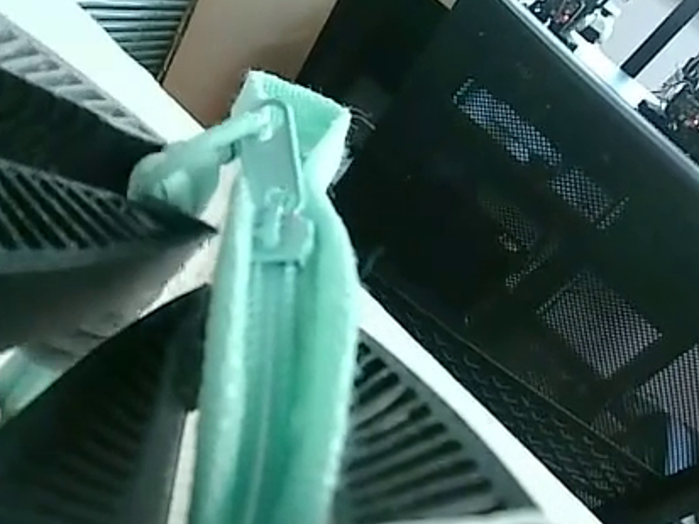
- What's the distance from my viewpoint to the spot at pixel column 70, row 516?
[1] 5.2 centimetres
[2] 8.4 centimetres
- 2
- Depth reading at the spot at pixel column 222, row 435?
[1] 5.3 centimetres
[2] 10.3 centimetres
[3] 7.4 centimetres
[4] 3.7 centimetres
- 2
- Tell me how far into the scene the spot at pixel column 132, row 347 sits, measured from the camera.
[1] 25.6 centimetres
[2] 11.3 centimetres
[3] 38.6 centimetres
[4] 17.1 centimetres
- 2
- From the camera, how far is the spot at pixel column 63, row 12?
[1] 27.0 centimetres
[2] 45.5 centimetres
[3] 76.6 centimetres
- 2
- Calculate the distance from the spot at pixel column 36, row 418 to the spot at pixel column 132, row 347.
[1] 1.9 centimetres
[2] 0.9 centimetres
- 1
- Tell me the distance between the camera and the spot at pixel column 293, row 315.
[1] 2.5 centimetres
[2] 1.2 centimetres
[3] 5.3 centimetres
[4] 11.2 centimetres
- 4
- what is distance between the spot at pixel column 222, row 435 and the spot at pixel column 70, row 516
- 2.4 centimetres
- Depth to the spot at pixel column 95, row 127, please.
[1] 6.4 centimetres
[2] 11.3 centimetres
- 2
